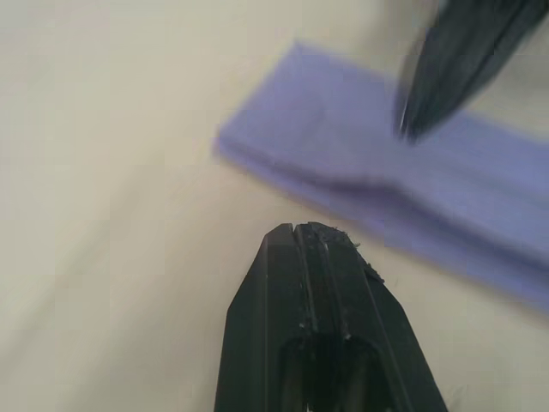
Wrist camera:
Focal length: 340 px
| closer to viewer pixel (375, 336) vs pixel (372, 234) | Pixel (375, 336). |
| closer to viewer pixel (345, 330) vs pixel (241, 145) | Pixel (345, 330). |
| closer to viewer pixel (498, 40) vs pixel (327, 268) | Pixel (327, 268). |
| pixel (263, 182) camera depth | 12.0 cm. |
| dist pixel (241, 145) to pixel (327, 268) | 7.6 cm. |
| point-to-point distance pixel (372, 234)–pixel (375, 336) | 5.5 cm. |
| dist pixel (263, 182) to pixel (498, 40) | 8.8 cm. |
